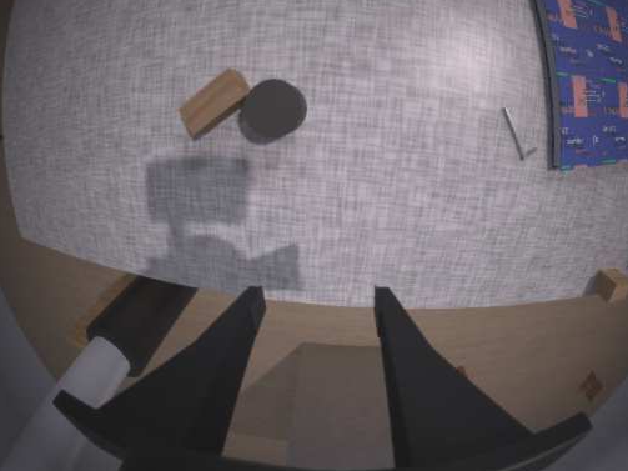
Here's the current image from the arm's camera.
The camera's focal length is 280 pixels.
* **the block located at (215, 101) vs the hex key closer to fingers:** The block.
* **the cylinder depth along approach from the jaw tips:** 0.063 m.
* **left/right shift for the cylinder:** Left: 0.027 m.
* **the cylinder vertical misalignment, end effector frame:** Up: 0.070 m.
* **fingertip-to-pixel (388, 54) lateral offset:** Right: 0.037 m.
